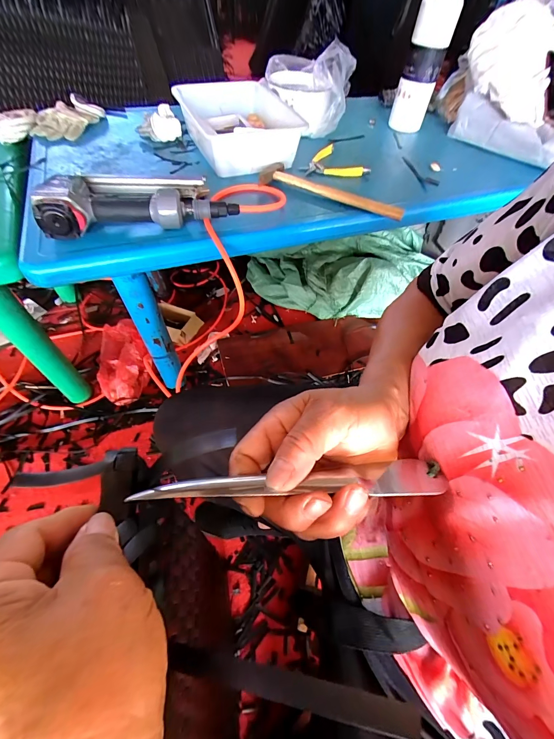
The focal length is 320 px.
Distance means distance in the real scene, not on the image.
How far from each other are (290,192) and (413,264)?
60.5 centimetres

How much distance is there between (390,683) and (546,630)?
18.4cm

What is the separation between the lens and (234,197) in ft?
1.973

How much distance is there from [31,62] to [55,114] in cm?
72.4

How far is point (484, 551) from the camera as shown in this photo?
16.6 centimetres

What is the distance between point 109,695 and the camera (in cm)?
8.3

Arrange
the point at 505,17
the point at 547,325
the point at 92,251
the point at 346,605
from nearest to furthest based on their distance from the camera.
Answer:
the point at 547,325 → the point at 346,605 → the point at 92,251 → the point at 505,17

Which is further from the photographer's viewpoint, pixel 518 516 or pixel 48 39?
pixel 48 39

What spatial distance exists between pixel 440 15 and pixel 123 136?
0.729m

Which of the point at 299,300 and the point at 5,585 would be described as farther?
the point at 299,300

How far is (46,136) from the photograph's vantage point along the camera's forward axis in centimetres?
68.7

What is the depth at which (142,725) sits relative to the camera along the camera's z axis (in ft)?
0.280

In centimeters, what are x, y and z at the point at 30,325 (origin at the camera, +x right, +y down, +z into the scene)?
(-50.3, -9.0, 64.5)

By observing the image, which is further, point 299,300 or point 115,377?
point 299,300

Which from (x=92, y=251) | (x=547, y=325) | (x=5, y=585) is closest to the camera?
(x=5, y=585)

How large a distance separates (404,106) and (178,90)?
545mm

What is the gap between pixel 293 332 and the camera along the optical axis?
41.07 inches

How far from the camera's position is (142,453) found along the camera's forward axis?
794 millimetres

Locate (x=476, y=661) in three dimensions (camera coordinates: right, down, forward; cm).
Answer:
(10.6, 15.5, 16.7)

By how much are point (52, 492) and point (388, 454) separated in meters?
0.835

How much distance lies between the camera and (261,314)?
1108 mm

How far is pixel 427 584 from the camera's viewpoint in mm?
199

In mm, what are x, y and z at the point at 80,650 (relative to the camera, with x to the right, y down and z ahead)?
(-54, 77, 87)
